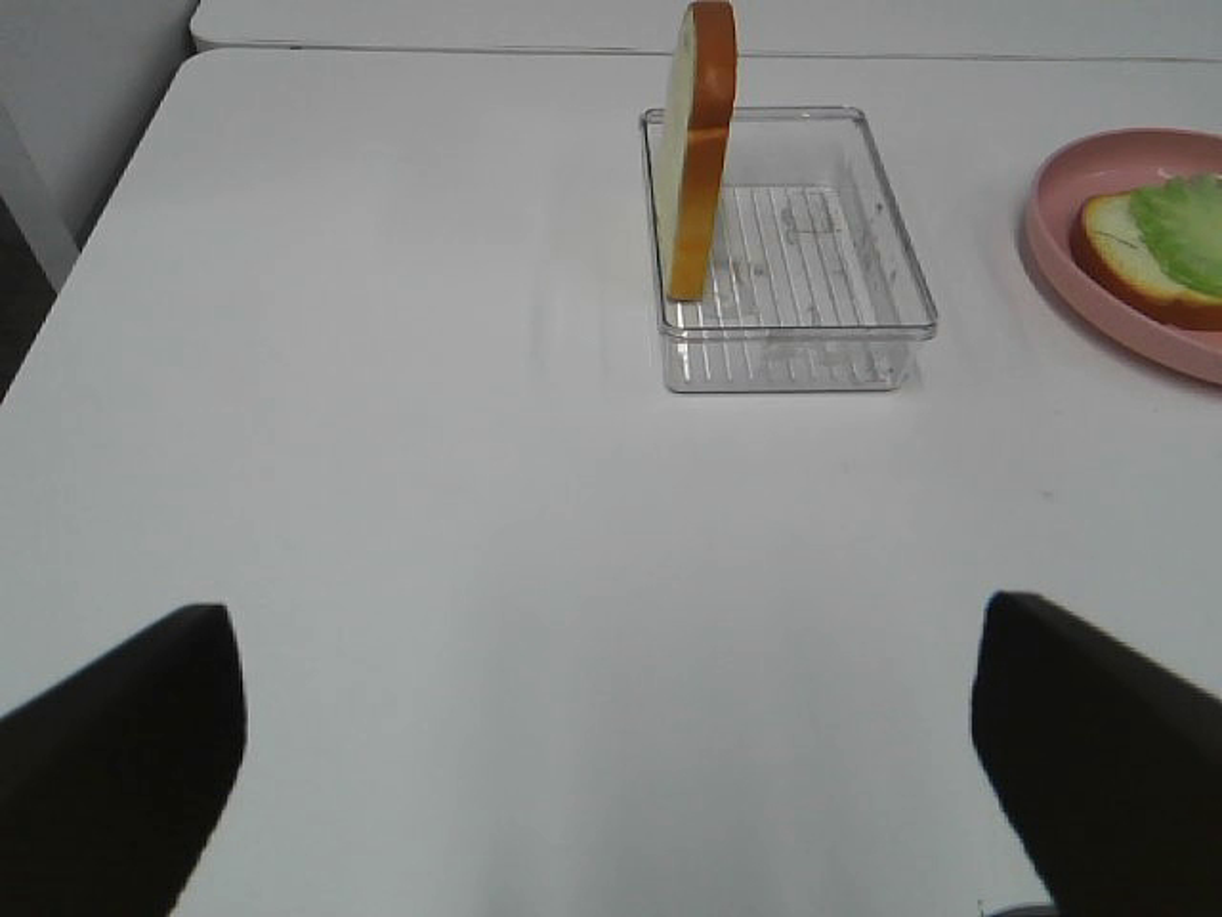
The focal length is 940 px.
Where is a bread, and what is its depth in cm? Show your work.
Location: (1110, 249)
Edge pixels: (1084, 206), (1189, 327)
Apparent span = √((1189 − 1084)² + (327 − 206)²) = 160 px
Physical span ≈ 9.0 cm
Distance = focal length × physical span / apparent span = 940 × 9.0 / 160 = 52.9 cm
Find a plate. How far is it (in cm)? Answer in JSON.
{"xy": [1117, 161], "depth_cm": 59.0}
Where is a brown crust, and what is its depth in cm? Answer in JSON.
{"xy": [1180, 314], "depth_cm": 50.2}
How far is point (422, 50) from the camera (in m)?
0.697
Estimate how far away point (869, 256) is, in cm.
52.7
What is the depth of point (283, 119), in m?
0.635
